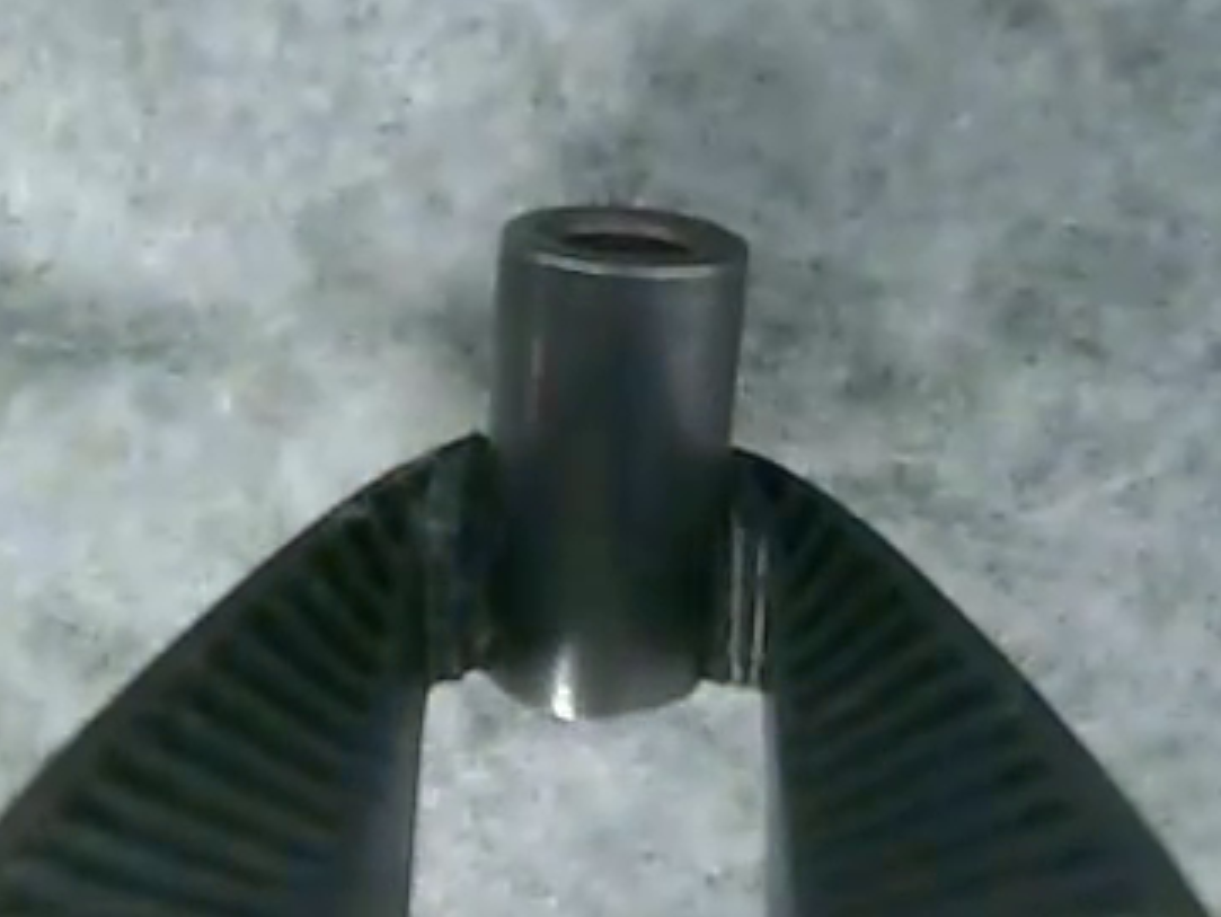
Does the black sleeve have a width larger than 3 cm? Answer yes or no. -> no
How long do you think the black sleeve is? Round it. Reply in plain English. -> 4 cm end to end.
